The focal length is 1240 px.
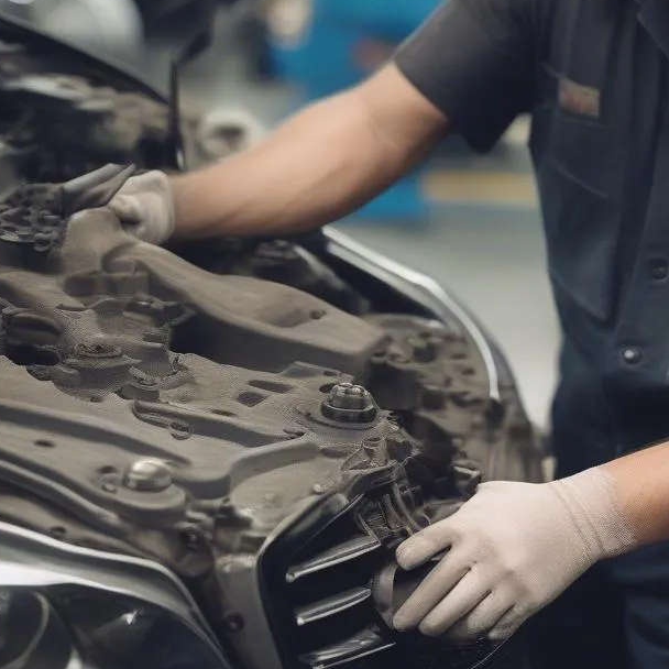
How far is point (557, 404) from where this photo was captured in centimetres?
167

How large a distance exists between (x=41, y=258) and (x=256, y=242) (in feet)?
1.32

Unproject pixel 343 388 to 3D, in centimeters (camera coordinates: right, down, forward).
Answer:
(1, 5, 116)

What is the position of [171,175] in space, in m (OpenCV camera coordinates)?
(-0.22, -0.21, 1.67)

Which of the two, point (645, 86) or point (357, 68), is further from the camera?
point (357, 68)

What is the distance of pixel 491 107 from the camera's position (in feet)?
5.35

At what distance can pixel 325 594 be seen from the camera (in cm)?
102

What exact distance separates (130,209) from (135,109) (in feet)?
1.28

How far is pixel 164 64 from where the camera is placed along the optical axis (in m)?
2.20

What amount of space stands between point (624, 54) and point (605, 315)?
31 cm

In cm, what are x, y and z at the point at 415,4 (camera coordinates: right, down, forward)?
(27, -111, 415)

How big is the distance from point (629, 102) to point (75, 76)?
92 cm

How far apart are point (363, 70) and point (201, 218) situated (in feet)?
8.95

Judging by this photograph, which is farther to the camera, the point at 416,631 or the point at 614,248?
the point at 614,248

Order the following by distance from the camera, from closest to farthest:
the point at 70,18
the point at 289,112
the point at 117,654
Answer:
the point at 117,654, the point at 70,18, the point at 289,112

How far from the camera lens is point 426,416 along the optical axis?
1459 mm

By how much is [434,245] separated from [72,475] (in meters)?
3.31

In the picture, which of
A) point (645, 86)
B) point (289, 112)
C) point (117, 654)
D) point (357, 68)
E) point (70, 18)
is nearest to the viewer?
point (117, 654)

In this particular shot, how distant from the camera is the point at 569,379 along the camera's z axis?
1.62m

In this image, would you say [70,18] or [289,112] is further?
[289,112]

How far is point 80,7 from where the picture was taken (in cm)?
276

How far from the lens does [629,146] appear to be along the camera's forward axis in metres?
1.48

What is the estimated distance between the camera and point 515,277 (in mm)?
3937
